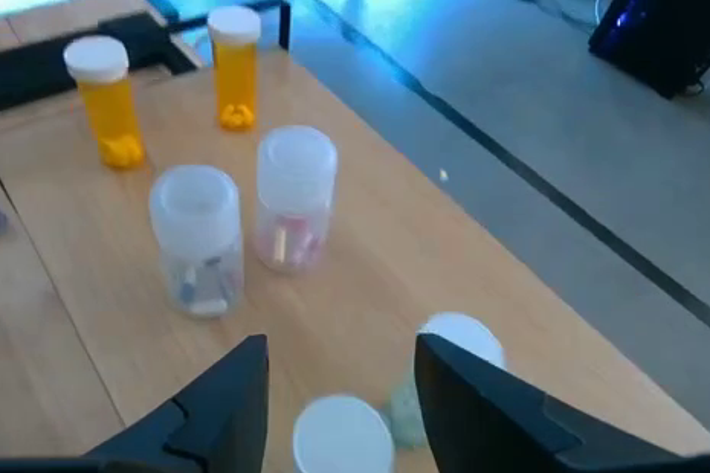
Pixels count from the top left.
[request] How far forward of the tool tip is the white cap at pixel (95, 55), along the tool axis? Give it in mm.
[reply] 142 mm.
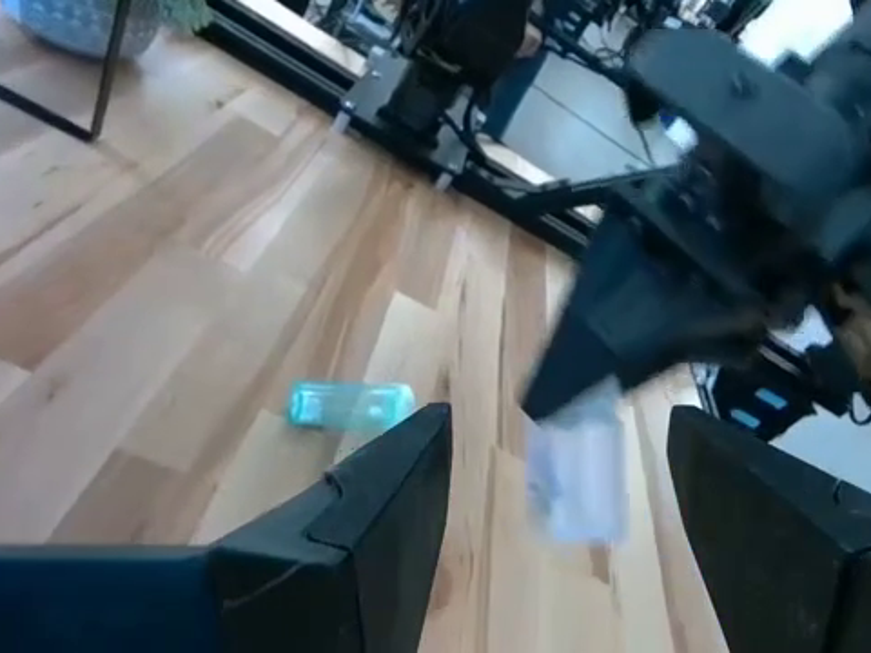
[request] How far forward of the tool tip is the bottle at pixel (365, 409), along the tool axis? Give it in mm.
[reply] 187 mm.
